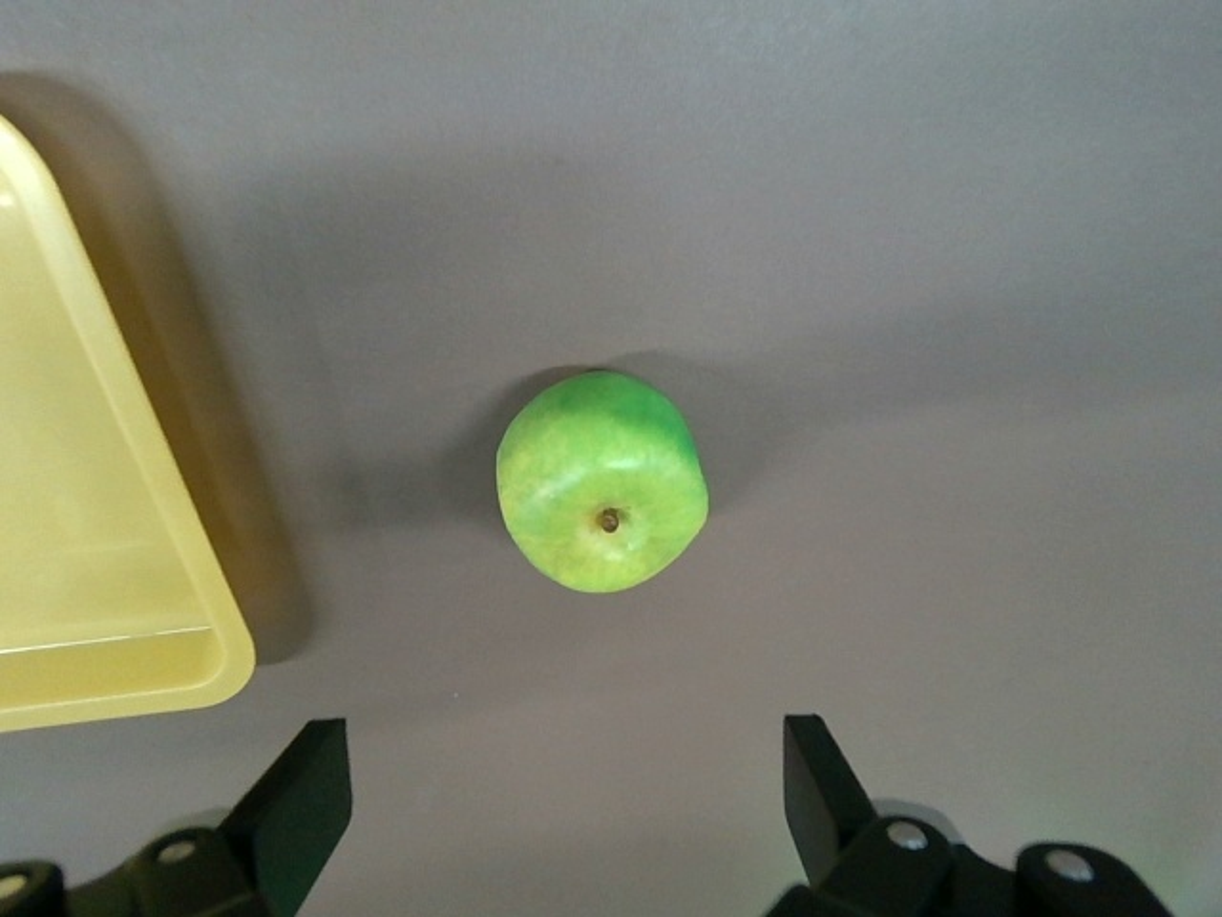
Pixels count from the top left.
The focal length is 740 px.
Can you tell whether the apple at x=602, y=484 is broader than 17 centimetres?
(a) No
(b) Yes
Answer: a
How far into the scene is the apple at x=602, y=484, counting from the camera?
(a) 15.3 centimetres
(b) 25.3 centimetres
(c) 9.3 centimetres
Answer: b
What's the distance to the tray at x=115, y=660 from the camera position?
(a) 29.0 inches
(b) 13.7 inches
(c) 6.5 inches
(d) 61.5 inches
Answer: b
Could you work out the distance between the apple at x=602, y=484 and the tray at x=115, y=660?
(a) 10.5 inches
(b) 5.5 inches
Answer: a
